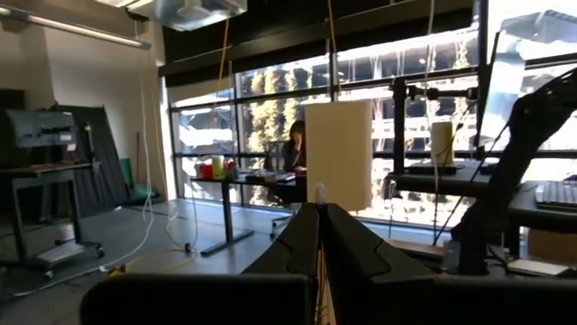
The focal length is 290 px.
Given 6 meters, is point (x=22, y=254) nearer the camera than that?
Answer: Yes.
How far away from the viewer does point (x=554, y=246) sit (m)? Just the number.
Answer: 1.57
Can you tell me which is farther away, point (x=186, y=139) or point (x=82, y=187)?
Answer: point (x=186, y=139)
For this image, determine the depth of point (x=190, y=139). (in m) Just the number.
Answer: 4.71
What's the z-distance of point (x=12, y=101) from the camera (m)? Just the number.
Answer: 4.09
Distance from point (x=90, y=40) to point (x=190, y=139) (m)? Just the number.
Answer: 1.96
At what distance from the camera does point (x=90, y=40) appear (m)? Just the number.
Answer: 4.17
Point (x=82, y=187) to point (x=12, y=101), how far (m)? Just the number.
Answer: 1.61
